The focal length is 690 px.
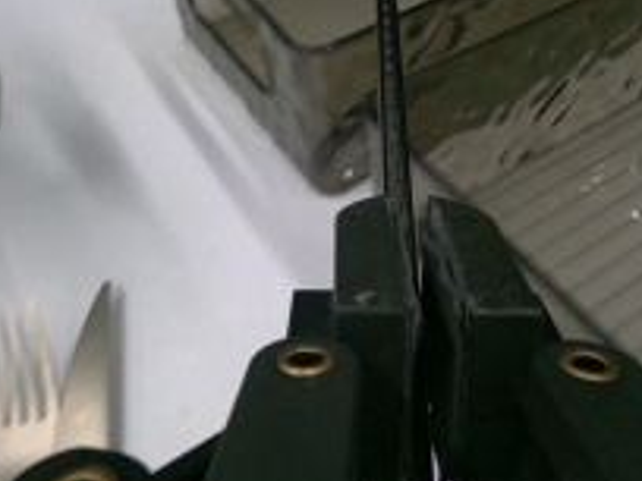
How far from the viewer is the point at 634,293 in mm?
245

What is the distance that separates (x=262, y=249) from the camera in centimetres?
27.5

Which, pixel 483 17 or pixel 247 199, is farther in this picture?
pixel 247 199

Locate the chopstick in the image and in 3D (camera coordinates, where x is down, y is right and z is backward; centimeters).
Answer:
(388, 29), at (-4.1, 1.3, -13.0)

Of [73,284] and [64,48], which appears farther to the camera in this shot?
[64,48]

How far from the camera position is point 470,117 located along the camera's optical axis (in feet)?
0.815

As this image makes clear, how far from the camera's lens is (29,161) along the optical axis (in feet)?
1.047

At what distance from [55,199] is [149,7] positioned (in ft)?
0.476

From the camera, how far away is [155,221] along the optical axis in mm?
290

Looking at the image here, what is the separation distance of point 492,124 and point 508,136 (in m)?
0.016

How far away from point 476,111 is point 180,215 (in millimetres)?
129

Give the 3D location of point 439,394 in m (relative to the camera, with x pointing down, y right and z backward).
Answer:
(0.018, 0.014, -0.080)

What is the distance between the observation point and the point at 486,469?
7.5 centimetres

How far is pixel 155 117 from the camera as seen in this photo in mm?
330

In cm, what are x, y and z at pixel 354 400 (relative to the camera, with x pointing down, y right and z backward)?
(1.4, 0.3, -6.2)

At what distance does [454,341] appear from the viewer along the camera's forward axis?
0.073m

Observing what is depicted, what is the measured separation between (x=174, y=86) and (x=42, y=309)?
13.3 centimetres
